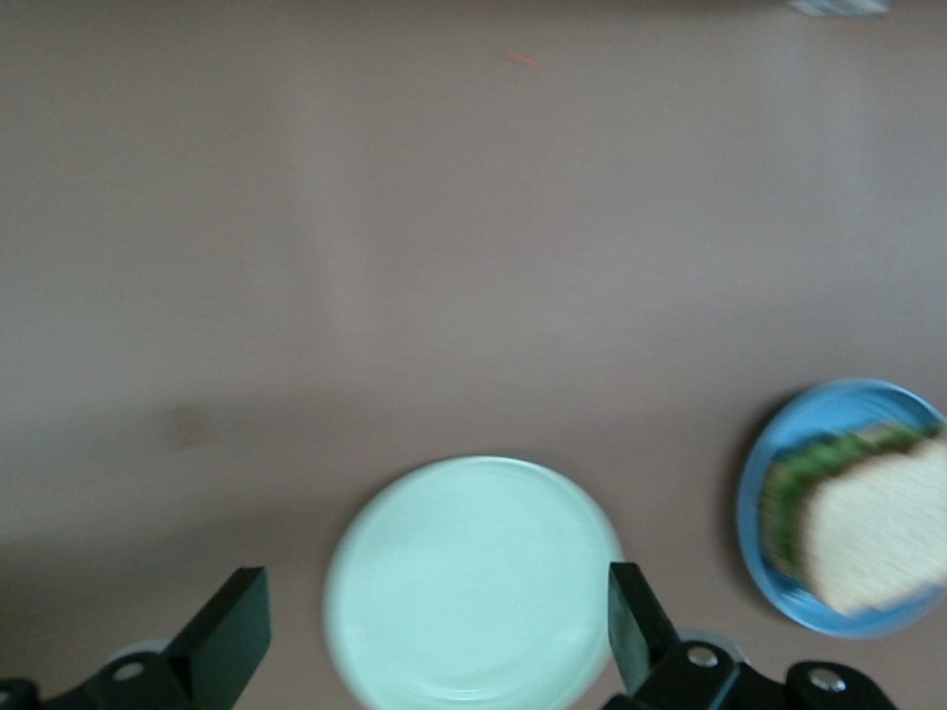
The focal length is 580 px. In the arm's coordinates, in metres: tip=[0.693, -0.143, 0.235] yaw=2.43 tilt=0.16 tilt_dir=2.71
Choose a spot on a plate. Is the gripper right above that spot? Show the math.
Plate: at (465, 599)
Spot straight below the gripper: (412, 436)
Error right in the picture ≈ 0.034 m
Error up in the picture ≈ -0.117 m
Picture right, in the arm's axes = (cos(yaw), sin(yaw)) = (cos(2.43), sin(2.43)) = (-0.757, 0.653)
Picture up, in the arm's axes = (-sin(yaw), cos(yaw)) = (-0.653, -0.757)
Move = error right · picture right + error up · picture up = 0.034 · (-0.757, 0.653) + (-0.117) · (-0.653, -0.757) = (0.051, 0.111) m
Goal = tip + move = (0.693, -0.143) + (0.051, 0.111) = (0.744, -0.032) m
Distance to move = √(0.051² + 0.111²) = 0.122 m
Lined up (within 0.02 m)? 0.122 ≥ 0.02, so no
